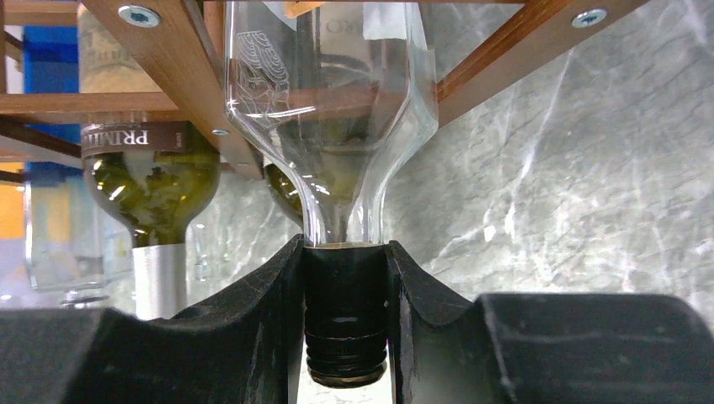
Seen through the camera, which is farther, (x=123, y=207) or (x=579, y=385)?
(x=123, y=207)

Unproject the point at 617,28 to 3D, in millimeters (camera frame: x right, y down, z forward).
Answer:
(148, -100, 210)

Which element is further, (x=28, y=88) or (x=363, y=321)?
(x=28, y=88)

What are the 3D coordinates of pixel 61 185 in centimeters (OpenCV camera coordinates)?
(-24.7, -1.2, 29.5)

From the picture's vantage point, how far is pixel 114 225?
29.6 centimetres

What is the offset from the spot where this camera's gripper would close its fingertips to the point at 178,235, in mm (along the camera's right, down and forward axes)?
(-103, 2, 65)

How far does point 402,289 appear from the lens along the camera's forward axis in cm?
9.1

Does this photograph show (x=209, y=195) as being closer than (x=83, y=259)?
Yes

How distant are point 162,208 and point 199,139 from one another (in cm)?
4.5

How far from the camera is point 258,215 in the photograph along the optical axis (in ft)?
1.298

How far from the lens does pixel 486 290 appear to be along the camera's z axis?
255mm

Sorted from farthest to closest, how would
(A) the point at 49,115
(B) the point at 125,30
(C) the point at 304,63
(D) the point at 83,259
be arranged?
(D) the point at 83,259 → (A) the point at 49,115 → (C) the point at 304,63 → (B) the point at 125,30

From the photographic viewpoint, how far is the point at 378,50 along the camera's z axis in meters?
0.111

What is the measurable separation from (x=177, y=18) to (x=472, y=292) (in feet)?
0.790

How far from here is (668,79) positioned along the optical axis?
19.7 cm

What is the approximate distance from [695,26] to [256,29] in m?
0.226

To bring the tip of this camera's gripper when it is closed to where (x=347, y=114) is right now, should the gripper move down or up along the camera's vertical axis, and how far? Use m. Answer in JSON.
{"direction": "up", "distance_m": 0.045}

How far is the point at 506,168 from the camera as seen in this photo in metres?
0.247

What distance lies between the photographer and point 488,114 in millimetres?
254

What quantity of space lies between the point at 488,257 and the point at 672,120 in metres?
0.129

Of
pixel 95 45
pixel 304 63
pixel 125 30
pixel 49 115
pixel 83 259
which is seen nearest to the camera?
pixel 125 30

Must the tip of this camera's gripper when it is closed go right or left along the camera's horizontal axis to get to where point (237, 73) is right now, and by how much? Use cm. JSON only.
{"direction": "left", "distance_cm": 3.3}

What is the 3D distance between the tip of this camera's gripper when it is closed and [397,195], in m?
0.152

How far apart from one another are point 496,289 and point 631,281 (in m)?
0.078

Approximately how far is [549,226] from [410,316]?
7.47 inches

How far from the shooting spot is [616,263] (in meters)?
0.211

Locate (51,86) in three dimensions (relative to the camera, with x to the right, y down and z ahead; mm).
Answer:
(-261, -95, 302)
